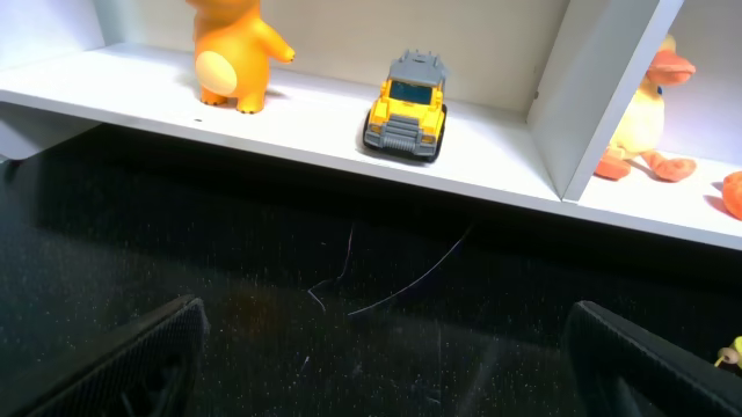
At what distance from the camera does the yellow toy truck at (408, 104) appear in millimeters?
~285 mm
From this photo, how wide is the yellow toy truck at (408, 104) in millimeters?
~53 mm
